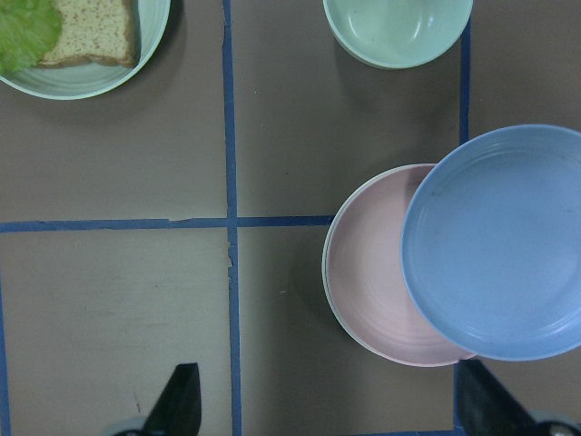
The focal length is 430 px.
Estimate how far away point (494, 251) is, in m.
0.386
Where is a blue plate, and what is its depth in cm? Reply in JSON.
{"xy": [491, 235], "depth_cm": 38.5}
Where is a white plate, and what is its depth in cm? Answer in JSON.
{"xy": [92, 79], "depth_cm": 41.9}
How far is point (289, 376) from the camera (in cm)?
46.5
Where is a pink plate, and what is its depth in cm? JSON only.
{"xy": [372, 304], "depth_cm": 44.8}
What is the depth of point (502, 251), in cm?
38.5
